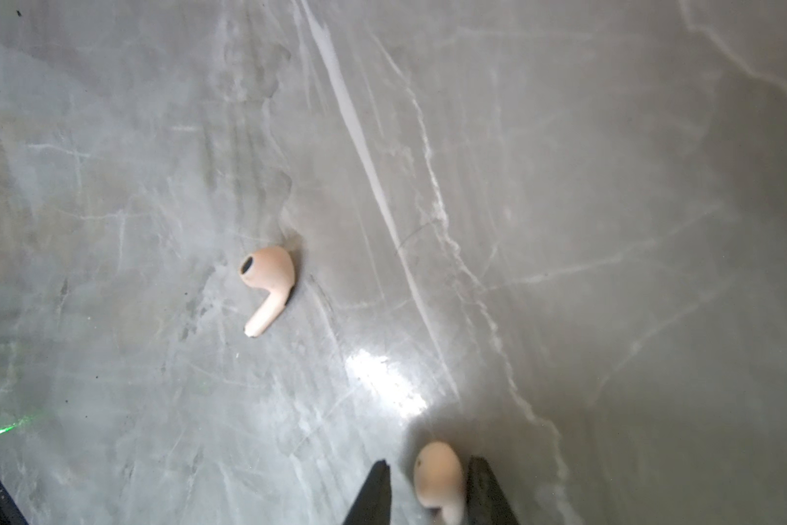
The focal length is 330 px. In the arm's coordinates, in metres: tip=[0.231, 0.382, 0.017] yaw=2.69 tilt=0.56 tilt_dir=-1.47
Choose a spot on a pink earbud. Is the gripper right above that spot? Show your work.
Pink earbud: at (437, 477)
Spot straight below the gripper: (424, 480)
Gap right in the image ≈ 0.004 m
Gap up in the image ≈ 0.002 m
Image right, in the arm's axes = (cos(yaw), sin(yaw)) = (cos(2.69), sin(2.69)) = (-0.900, 0.436)
Image up, in the arm's axes = (-sin(yaw), cos(yaw)) = (-0.436, -0.900)
Move = gap right × image right + gap up × image up = 0.004 × (-0.900, 0.436) + 0.002 × (-0.436, -0.900) = (-0.004, 0.000) m
New position = tip + move = (0.231, 0.382) + (-0.004, 0.000) = (0.227, 0.382) m
Distance to move = √((-0.004)² + 0.000²) = 0.004 m
Lined up (within 0.02 m)? 0.004 < 0.02, so yes
